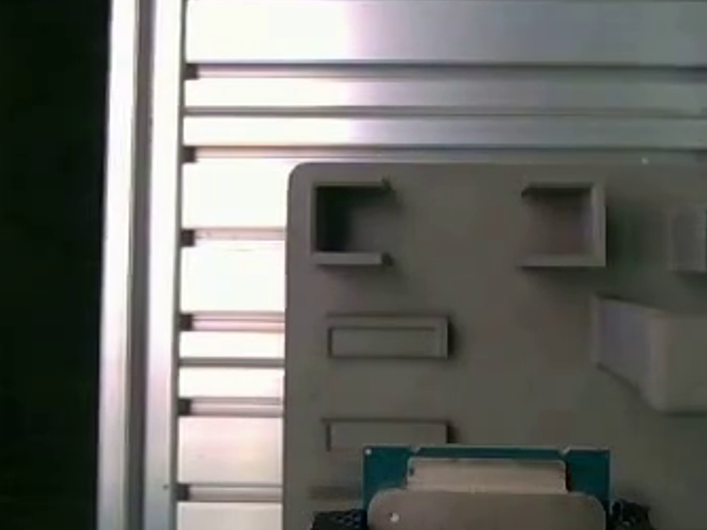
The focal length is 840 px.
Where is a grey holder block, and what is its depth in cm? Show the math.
Pixel: (682, 364)
Edges: (660, 410), (675, 316)
Size in the image = sqrt((675 - 660)**2 + (410 - 316)**2) = 95 px
Physical size ~ 2.8 cm
Distance = focal length * physical size / size in the image = 840 * 2.8 / 95 = 24.8 cm
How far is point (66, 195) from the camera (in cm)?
124.2
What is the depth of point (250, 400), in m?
0.394
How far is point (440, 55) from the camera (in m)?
0.401
